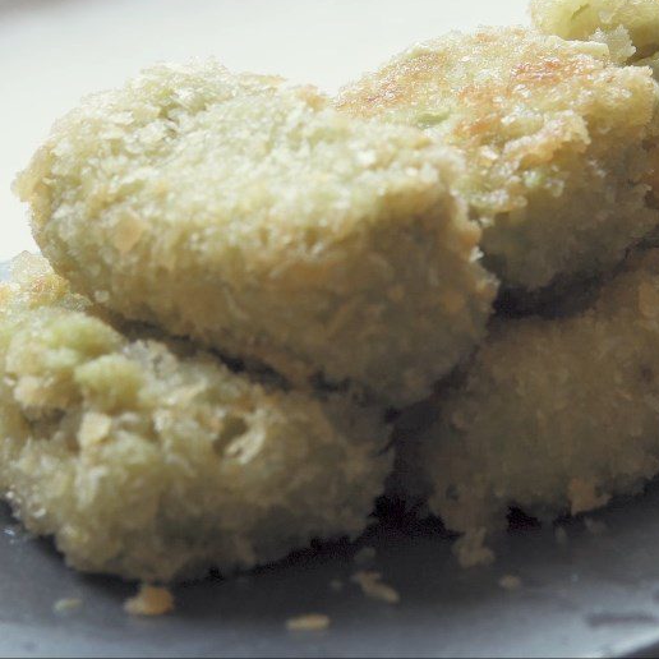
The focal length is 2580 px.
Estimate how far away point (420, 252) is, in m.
0.319
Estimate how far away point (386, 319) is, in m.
0.320
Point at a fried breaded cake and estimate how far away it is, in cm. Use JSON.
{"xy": [266, 229], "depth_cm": 31.9}
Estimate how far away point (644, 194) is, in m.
0.345
